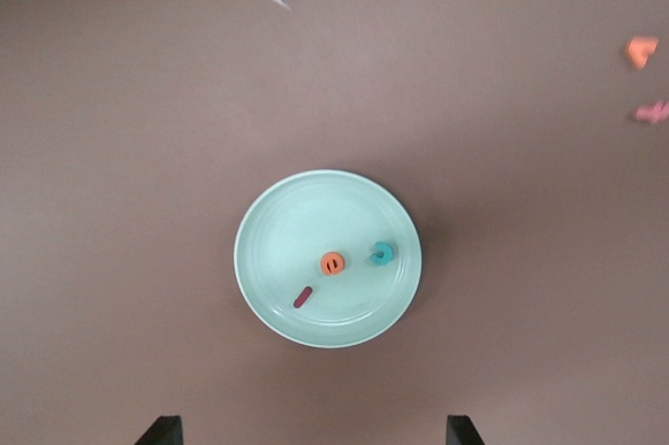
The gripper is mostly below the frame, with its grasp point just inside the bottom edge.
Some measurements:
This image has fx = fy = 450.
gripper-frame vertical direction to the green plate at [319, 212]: Up.
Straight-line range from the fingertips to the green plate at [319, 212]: 33.0 cm.
